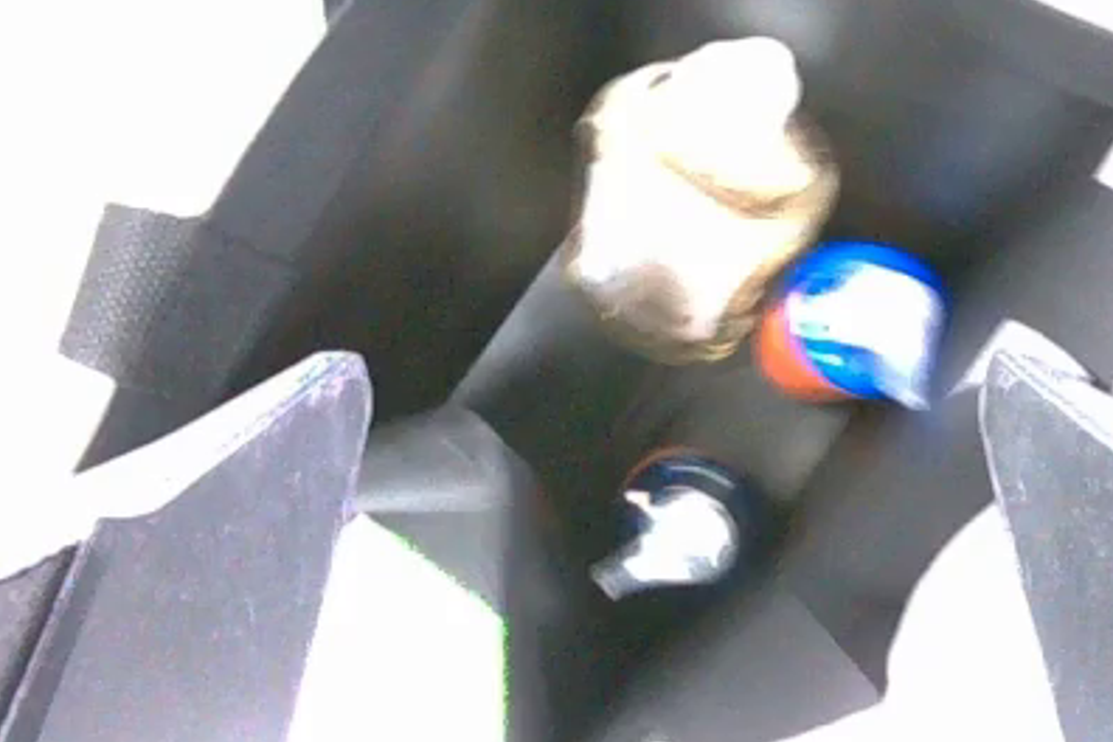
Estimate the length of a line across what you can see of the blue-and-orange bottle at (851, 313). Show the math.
Actual size ~ 5.7 cm
Edges: (844, 400), (857, 243)
Size in the image = sqrt((857 - 844)**2 + (400 - 243)**2) = 158 px
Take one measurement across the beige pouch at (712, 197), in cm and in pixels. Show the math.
Actual size ~ 9.5 cm
Edges: (589, 110), (796, 256)
Size in the image = sqrt((796 - 589)**2 + (256 - 110)**2) = 253 px
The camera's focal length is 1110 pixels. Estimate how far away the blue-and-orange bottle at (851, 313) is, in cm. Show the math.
Depth = focal length * actual size / size in the image = 1110 * 5.7 / 158 = 40.0 cm
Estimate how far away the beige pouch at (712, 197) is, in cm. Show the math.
Depth = focal length * actual size / size in the image = 1110 * 9.5 / 253 = 41.7 cm
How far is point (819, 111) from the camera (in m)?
0.372
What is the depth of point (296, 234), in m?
0.311
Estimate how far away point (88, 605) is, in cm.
8.5
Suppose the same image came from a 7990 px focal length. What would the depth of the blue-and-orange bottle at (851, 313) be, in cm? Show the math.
Depth = focal length * actual size / size in the image = 7990 * 5.7 / 158 = 288.2 cm
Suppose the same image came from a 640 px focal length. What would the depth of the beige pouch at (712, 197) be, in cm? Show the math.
Depth = focal length * actual size / size in the image = 640 * 9.5 / 253 = 24.0 cm
